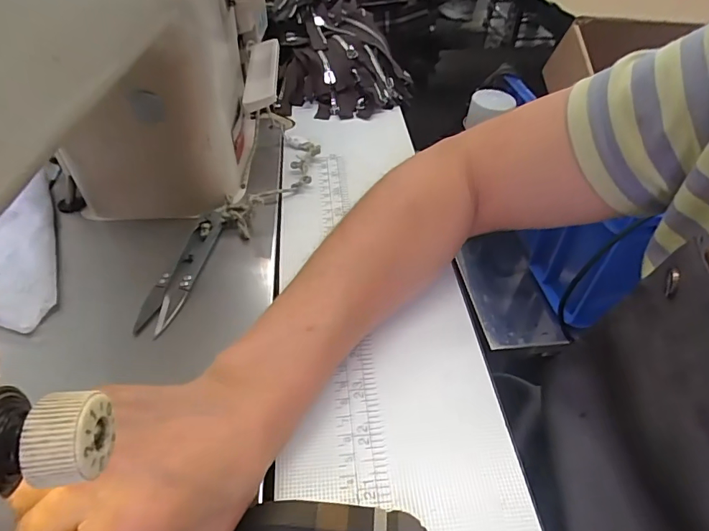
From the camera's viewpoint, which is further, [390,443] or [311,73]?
[311,73]

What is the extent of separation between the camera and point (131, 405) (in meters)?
0.177

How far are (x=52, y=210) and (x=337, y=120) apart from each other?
0.256m

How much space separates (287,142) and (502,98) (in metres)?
0.369

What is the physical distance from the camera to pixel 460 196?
11.12 inches

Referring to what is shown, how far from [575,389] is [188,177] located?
0.291m

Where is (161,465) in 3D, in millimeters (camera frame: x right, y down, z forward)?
(-66, 69, 158)

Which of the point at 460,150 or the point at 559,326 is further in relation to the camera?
the point at 559,326

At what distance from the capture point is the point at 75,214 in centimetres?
34.2

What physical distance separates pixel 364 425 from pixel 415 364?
4.7 cm

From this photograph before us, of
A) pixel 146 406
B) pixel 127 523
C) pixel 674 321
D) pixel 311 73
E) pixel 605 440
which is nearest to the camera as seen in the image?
pixel 127 523

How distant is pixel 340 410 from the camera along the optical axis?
0.241m

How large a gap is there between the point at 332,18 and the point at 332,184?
0.279 m

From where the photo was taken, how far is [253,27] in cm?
39.1

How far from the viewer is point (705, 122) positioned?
0.209 metres

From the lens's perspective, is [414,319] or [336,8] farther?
[336,8]

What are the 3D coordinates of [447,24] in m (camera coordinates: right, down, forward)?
(0.491, -1.269, 2.408)

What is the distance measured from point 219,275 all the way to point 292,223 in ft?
0.234

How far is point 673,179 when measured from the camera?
8.94 inches

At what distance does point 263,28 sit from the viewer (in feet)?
1.497

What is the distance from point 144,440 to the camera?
164 millimetres

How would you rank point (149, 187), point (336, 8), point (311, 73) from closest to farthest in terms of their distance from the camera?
point (149, 187) < point (311, 73) < point (336, 8)

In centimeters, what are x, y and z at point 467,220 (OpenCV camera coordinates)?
(7.2, -2.8, 29.1)
